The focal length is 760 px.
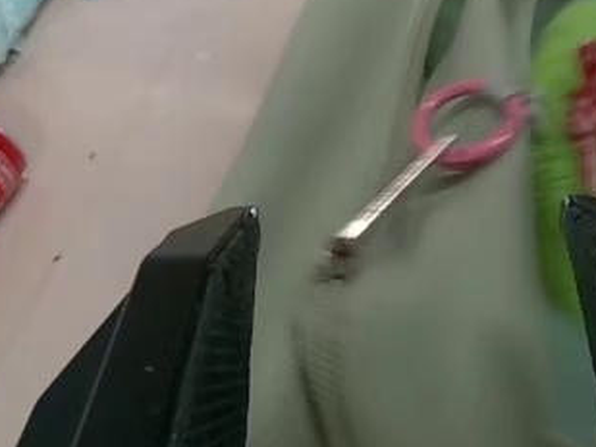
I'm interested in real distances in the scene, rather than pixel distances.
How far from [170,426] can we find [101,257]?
309 mm

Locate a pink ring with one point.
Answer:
[469,124]

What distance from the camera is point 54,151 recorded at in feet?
1.358

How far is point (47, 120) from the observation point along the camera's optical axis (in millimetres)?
432

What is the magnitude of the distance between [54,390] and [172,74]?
37.8cm

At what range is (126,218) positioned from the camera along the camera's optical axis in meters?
0.373

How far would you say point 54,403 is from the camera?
6.8cm

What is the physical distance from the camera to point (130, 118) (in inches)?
16.36

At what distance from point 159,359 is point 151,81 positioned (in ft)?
1.250

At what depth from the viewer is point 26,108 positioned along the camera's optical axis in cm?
44.2

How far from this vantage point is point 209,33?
447 millimetres

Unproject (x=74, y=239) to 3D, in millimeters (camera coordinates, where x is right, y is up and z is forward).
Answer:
(-107, -8, 372)

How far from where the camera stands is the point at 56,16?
49.9 centimetres

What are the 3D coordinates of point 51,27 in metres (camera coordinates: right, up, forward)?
(-0.158, 0.126, 0.492)
